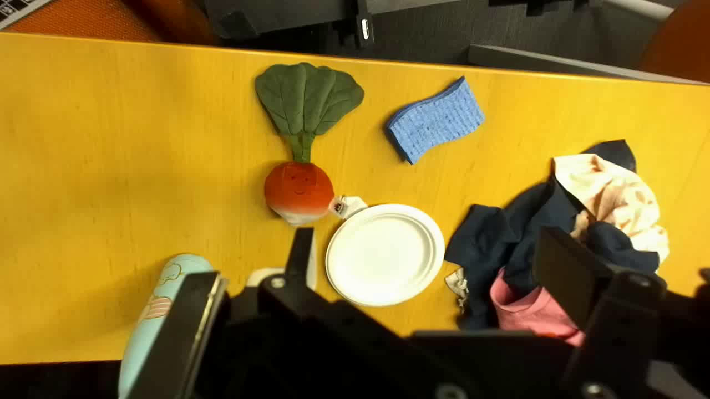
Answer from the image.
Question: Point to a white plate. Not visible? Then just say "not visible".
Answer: [385, 255]

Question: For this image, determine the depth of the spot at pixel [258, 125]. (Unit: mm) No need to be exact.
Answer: 496 mm

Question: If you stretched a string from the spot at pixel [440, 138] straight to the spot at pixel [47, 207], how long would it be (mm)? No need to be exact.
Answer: 495 mm

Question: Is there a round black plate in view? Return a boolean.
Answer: False

